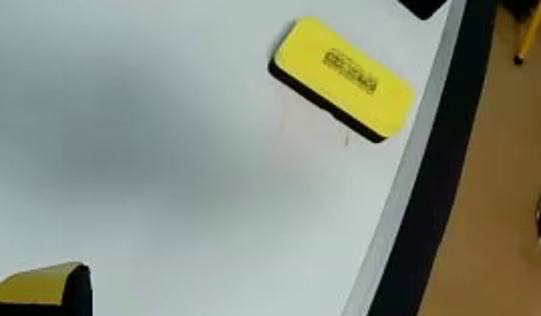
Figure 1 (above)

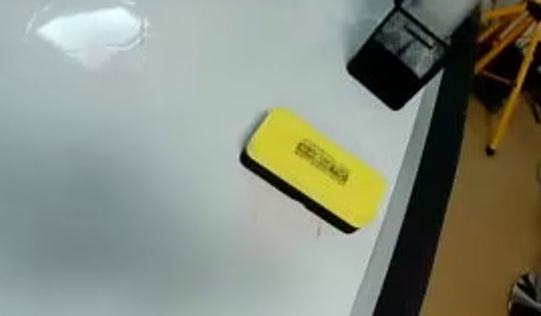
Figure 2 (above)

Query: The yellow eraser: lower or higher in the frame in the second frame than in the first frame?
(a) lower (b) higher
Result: a
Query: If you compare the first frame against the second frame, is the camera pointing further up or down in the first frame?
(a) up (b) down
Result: b
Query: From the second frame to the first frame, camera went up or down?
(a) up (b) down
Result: b
